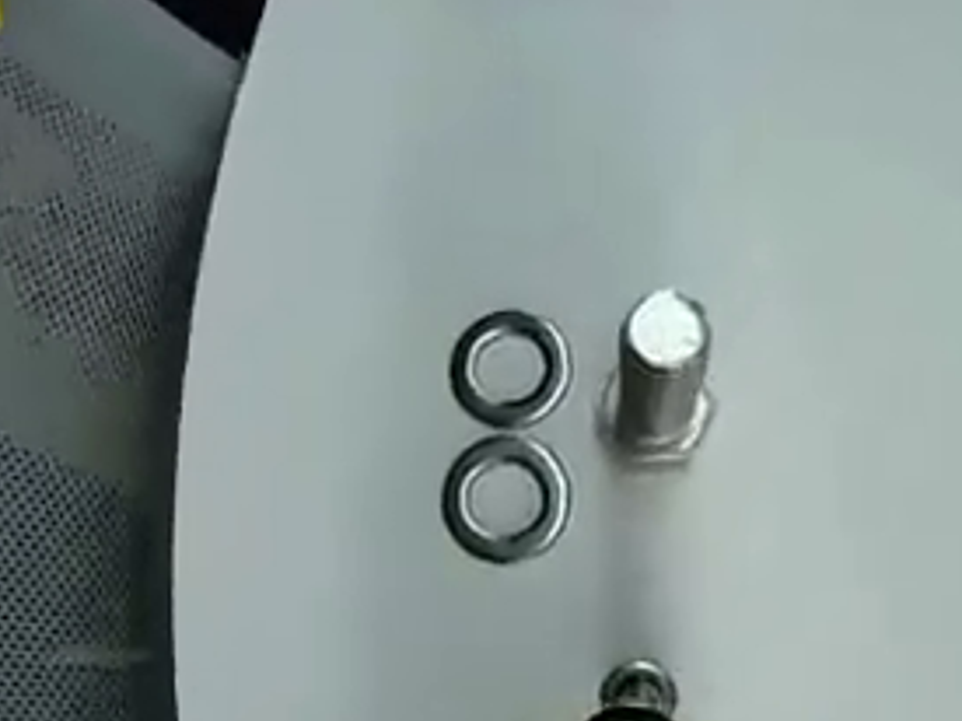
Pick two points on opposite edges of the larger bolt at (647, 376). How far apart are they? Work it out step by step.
Physical size ≈ 2.0 cm
Edges: (613, 376), (704, 376)
Size in pixels = 704 − 613 = 91 px
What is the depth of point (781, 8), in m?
0.257
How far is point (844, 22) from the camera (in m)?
0.254
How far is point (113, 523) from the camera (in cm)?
22.0
